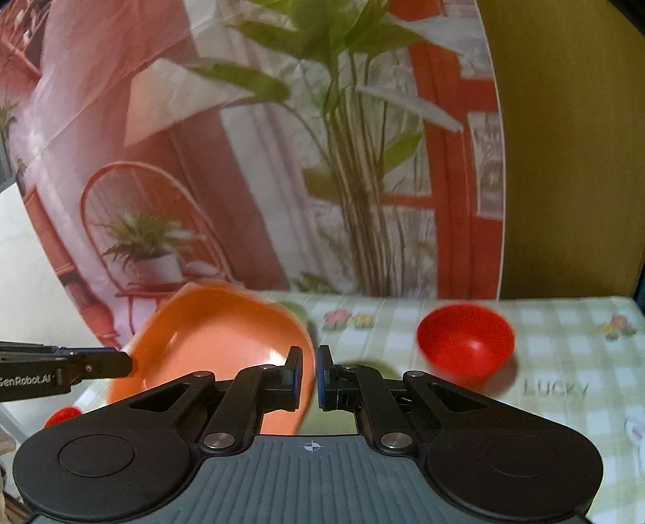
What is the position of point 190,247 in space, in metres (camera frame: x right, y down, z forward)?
(-0.255, -0.073, 0.612)

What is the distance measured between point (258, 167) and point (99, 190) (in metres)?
0.410

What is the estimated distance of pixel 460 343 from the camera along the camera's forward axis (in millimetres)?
345

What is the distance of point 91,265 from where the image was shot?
28.15 inches

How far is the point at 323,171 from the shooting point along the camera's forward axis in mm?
424

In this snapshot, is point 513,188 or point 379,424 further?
point 513,188

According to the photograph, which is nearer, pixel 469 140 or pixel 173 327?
pixel 173 327

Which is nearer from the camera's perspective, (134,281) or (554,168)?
(554,168)

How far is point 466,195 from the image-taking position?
36.7 centimetres

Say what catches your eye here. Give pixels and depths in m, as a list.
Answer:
- red bowl (465, 341): 0.343 m

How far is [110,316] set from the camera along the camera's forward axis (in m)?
0.842

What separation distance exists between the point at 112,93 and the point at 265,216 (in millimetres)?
396

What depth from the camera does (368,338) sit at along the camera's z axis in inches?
16.09

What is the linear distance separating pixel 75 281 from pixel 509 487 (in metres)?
1.079

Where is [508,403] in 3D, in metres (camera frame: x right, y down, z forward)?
(0.221, 0.134, 0.258)

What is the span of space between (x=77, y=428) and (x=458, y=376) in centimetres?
30.7

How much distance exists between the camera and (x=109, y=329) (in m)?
0.877

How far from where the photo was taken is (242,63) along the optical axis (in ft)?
1.108
